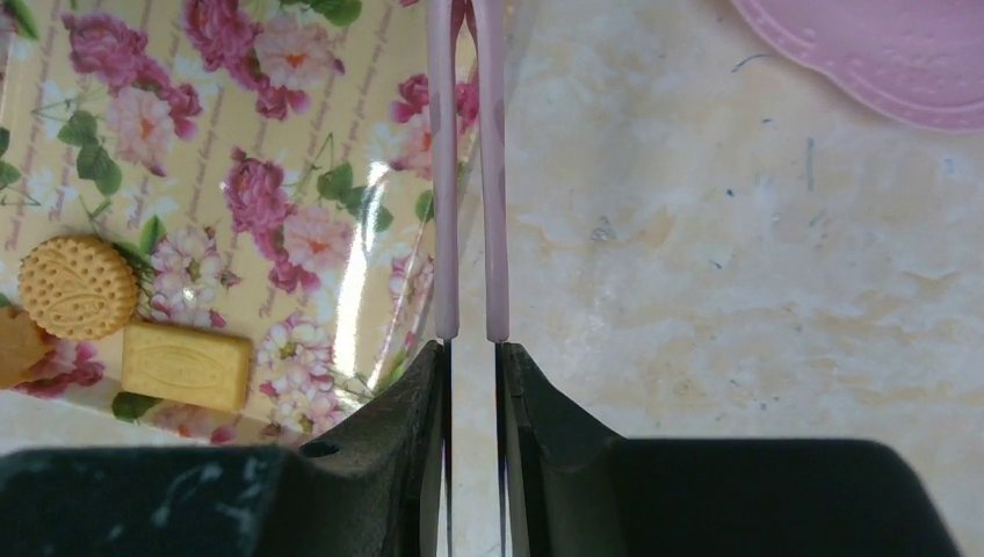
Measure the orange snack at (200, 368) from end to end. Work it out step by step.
Real span ≈ 5.7 cm
Endpoints: (123, 354), (248, 377)
Apparent span = √((248 - 123)² + (377 - 354)²) = 127 px
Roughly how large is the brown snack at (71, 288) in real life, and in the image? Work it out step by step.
Real span ≈ 4.9 cm
Endpoints: (20, 288), (137, 288)
Apparent span = 137 - 20 = 117 px
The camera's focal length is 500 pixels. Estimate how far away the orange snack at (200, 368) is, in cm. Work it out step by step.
Depth = focal length × real span / apparent span = 500 × 5.7 / 127 = 22.4 cm
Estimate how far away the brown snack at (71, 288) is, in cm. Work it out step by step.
Depth = focal length × real span / apparent span = 500 × 4.9 / 117 = 20.9 cm
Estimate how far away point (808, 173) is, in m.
0.232
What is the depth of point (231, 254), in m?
0.229
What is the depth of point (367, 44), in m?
0.214
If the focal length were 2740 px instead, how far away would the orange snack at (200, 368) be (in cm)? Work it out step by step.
Depth = focal length × real span / apparent span = 2740 × 5.7 / 127 = 123.0 cm
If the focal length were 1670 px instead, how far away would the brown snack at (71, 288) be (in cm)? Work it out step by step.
Depth = focal length × real span / apparent span = 1670 × 4.9 / 117 = 69.9 cm
